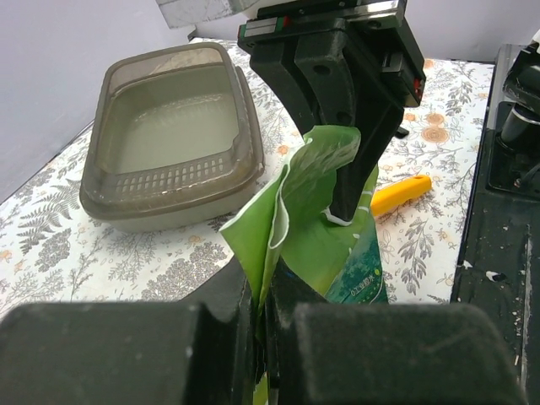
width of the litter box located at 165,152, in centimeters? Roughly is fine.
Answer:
25 cm
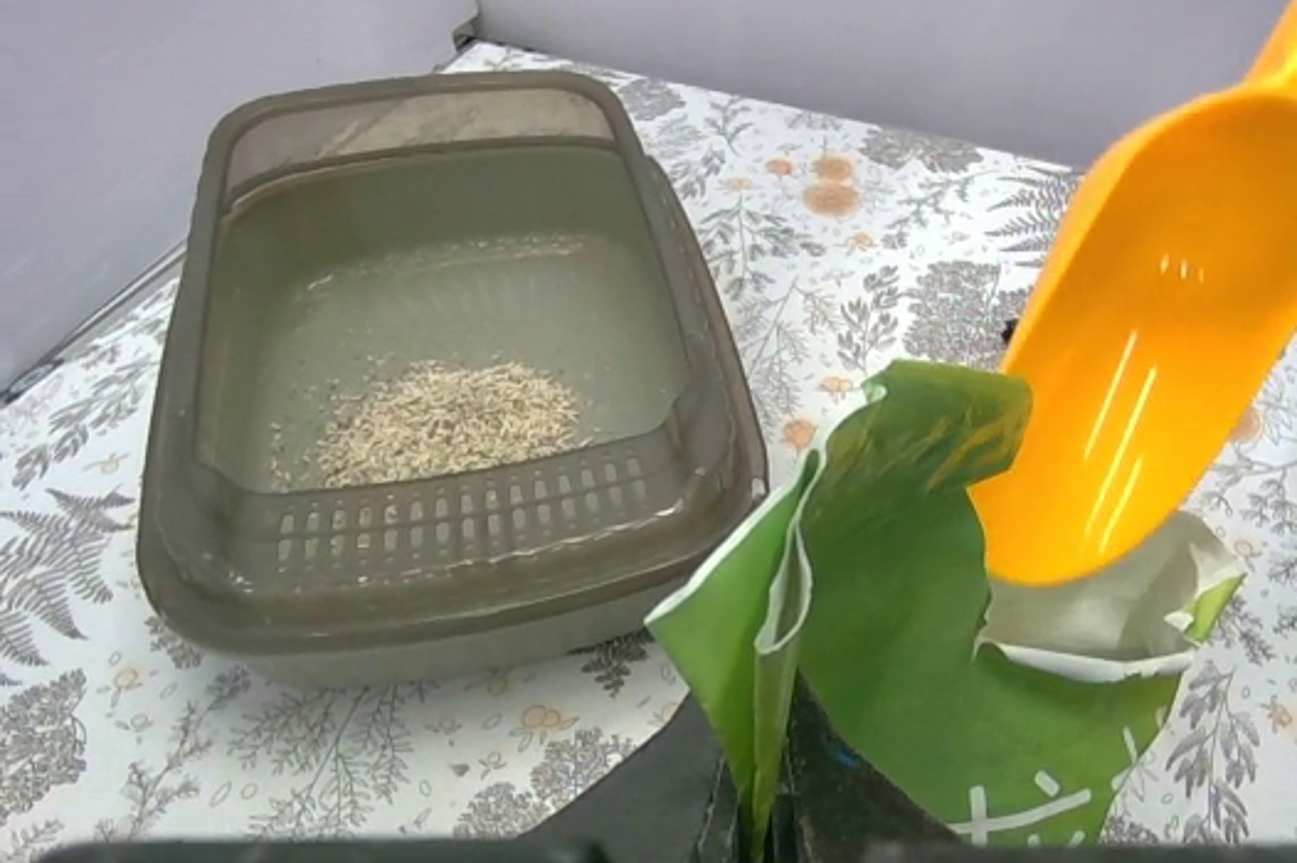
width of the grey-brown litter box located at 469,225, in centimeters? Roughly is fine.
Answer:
26 cm
